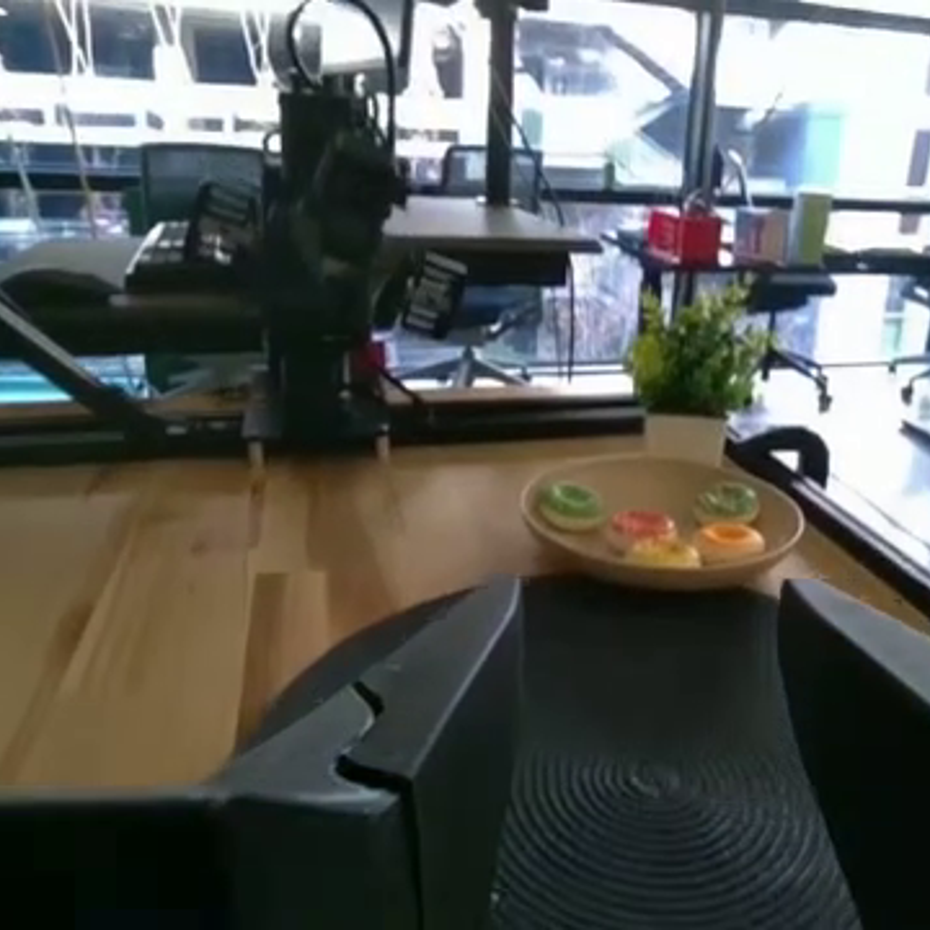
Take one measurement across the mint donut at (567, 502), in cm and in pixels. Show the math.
Physical span: about 4.7 cm
Edge pixels: (538, 506), (603, 506)
Span in pixels = 603 - 538 = 65 px
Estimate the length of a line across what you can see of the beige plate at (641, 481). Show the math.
Physical span: about 19.3 cm
Edge pixels: (520, 505), (796, 541)
Span in pixels = sqrt((796 - 520)^2 + (541 - 505)^2) = 278 px
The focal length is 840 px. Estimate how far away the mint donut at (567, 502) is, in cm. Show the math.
Distance = focal length * physical span / span in pixels = 840 * 4.7 / 65 = 60.7 cm
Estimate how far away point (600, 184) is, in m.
3.449
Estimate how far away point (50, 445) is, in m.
0.685
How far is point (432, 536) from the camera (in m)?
0.605
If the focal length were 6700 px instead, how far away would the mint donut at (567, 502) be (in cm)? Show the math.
Distance = focal length * physical span / span in pixels = 6700 * 4.7 / 65 = 484.5 cm
